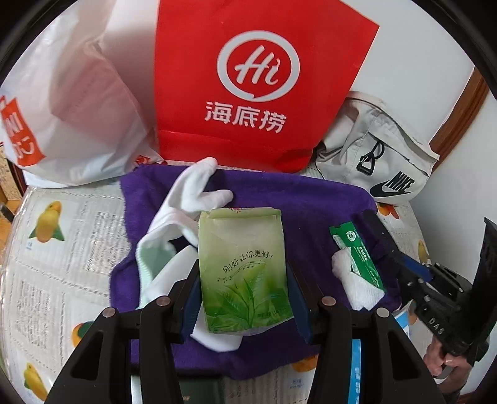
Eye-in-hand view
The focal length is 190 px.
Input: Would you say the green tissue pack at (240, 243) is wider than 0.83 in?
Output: Yes
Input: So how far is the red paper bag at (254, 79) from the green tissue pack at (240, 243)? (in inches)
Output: 6.7 in
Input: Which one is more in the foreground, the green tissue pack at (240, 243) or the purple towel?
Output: The green tissue pack
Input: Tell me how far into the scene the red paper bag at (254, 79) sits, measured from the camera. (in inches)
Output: 6.5 in
